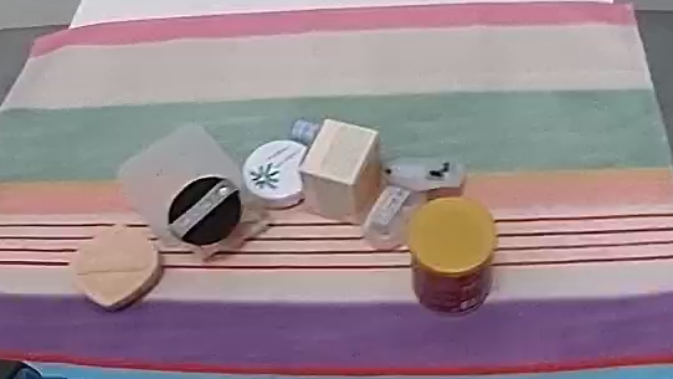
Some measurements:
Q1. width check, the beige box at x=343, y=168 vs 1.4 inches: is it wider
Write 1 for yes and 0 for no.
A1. 1

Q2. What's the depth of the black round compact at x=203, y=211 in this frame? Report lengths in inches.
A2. 20.7 inches

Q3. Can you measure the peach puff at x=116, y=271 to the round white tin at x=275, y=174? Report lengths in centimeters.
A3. 14.0 centimeters

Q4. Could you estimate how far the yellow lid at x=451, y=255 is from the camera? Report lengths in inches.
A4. 18.4 inches

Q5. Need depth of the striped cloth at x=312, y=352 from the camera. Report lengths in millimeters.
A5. 497 millimeters

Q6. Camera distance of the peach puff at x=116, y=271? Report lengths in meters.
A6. 0.535 meters

